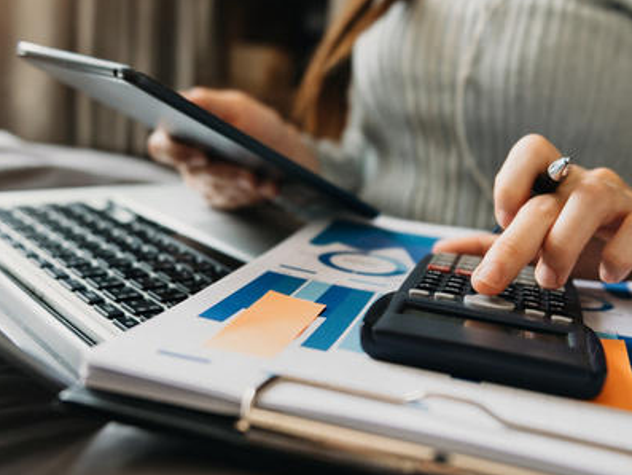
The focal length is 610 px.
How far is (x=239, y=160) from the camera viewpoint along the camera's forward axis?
0.48 m

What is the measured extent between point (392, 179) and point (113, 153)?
0.42 m

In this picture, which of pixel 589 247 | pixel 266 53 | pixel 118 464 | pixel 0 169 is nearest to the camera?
pixel 118 464

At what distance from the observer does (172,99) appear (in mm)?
343

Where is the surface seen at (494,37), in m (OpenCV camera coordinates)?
(0.18, -0.20, 0.58)

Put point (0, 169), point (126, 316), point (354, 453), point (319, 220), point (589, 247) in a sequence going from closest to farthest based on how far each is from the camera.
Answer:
point (354, 453)
point (126, 316)
point (589, 247)
point (319, 220)
point (0, 169)

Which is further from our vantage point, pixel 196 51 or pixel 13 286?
pixel 196 51

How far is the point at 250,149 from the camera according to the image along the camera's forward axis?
0.38 m

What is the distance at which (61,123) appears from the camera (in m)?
1.34

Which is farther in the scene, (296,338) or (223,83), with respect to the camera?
(223,83)

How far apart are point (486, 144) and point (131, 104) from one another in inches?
13.2

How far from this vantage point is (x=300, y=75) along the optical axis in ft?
5.33

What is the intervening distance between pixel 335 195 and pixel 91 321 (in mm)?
203

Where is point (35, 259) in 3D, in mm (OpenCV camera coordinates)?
(-157, 11, 374)

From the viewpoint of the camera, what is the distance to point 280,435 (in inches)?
8.9

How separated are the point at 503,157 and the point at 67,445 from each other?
46 cm

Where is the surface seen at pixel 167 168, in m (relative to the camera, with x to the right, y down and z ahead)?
(-0.18, -0.09, 0.81)

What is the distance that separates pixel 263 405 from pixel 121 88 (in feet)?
0.79

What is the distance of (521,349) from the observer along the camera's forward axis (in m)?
0.24

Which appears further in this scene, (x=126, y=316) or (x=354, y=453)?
(x=126, y=316)

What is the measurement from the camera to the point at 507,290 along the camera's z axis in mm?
313

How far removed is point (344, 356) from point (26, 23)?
125 cm

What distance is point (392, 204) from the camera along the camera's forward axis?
0.70 metres
